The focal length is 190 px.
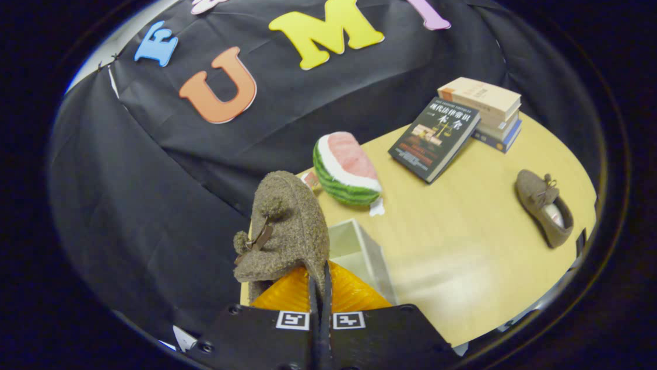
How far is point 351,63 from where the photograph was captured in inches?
21.74

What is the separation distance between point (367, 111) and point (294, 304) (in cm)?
75.4

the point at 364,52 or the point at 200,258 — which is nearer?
the point at 364,52

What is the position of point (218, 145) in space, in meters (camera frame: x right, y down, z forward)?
(-0.497, -0.202, 0.724)

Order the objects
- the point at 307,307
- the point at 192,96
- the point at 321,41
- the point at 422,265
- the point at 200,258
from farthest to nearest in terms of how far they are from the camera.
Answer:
the point at 200,258 → the point at 192,96 → the point at 321,41 → the point at 422,265 → the point at 307,307

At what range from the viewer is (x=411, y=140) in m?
0.496

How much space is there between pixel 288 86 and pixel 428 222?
680mm

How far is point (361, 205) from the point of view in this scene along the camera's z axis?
20.00 inches

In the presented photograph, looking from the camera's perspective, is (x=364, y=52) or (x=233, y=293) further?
(x=233, y=293)

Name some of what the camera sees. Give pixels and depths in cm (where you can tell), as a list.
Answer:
- box [366,254]
- cloth wall [141,187]
- table [462,245]: 28.9 cm

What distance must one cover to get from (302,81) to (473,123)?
59.4 centimetres

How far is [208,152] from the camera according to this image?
0.736 metres

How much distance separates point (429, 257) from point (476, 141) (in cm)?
43.2

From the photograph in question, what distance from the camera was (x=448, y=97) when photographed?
0.475m

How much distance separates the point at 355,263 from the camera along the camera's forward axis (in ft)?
1.198

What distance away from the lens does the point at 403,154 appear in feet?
1.657

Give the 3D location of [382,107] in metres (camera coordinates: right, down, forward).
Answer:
(0.218, -0.359, 0.676)

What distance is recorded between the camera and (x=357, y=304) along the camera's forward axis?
0.082m
